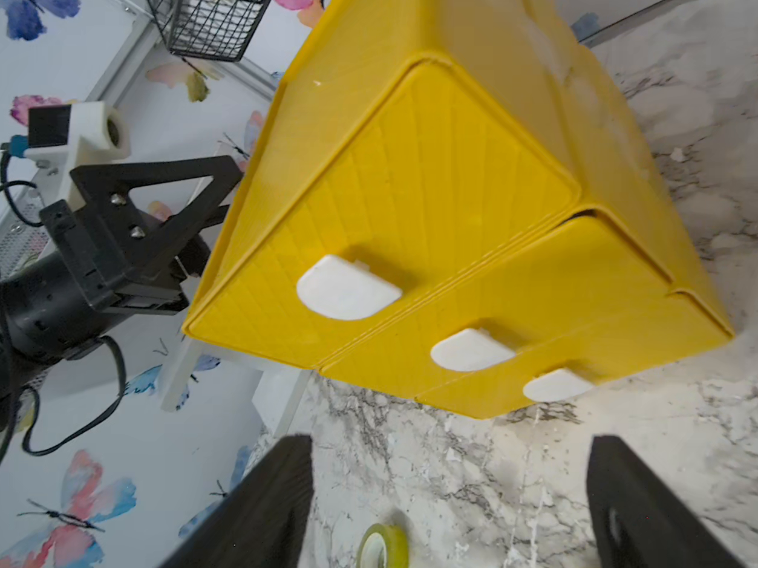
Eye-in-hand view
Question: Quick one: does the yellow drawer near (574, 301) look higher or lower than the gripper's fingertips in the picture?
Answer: higher

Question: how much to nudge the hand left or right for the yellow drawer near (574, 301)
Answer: right 2.3 inches

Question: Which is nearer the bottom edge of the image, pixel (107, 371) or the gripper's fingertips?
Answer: the gripper's fingertips

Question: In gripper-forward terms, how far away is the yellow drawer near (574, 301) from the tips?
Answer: 3.4 inches

